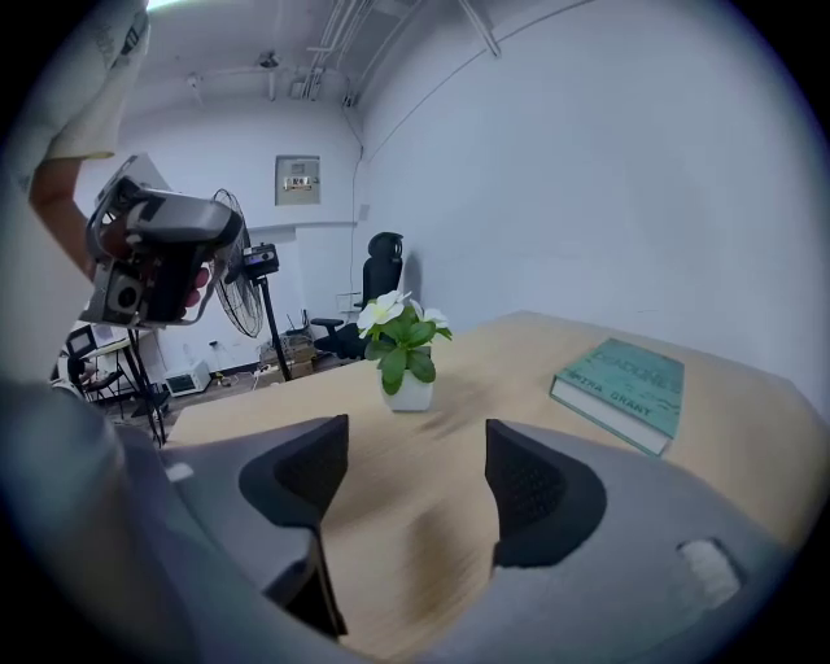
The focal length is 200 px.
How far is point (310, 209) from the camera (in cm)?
160.0
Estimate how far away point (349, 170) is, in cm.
165.4
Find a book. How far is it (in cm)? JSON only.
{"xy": [592, 384], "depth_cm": 19.0}
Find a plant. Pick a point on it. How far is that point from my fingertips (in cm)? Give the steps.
Where the fingertips would meet: pixel (403, 419), depth: about 10.7 cm
Plant: pixel (398, 328), depth: about 21.4 cm
Ahead = object depth - fingertip depth = 21.4 - 10.7 = 10.7 cm
Right of the fingertips: about -1.2 cm
Down from the fingertips: about -5.1 cm
Straight-line distance = sqrt(ahead^2 + right^2 + down^2) = sqrt(10.7^2 + (-1.2)^2 + (-5.1)^2) = 11.9 cm
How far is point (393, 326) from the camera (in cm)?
21.2
